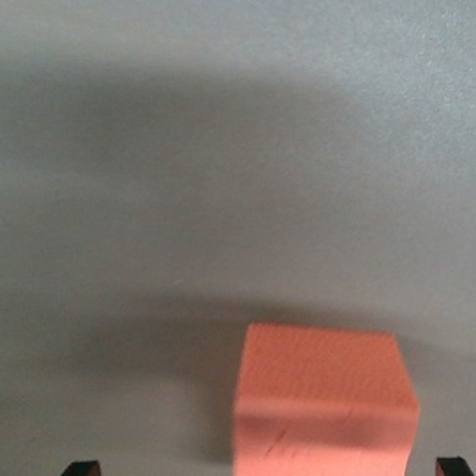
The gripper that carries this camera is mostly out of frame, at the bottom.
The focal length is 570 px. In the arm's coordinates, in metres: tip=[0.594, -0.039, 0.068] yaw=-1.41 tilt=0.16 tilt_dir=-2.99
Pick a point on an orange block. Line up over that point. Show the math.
Orange block: at (325, 407)
Spot straight below the gripper: (273, 446)
Offset right in the image ≈ 0.016 m
Offset up in the image ≈ 0.014 m
Image right, in the arm's axes = (cos(yaw), sin(yaw)) = (cos(-1.41), sin(-1.41)) = (0.160, -0.987)
Image up, in the arm's axes = (-sin(yaw), cos(yaw)) = (0.987, 0.160)
Move = offset right * image right + offset up * image up = 0.016 * (0.160, -0.987) + 0.014 * (0.987, 0.160) = (0.016, -0.014) m
New position = tip + move = (0.594, -0.039) + (0.016, -0.014) = (0.610, -0.053) m
Distance to move = sqrt(0.016^2 + (-0.014)^2) = 0.021 m
Lined up to begin with (within 0.02 m)? 0.021 >= 0.02, so no
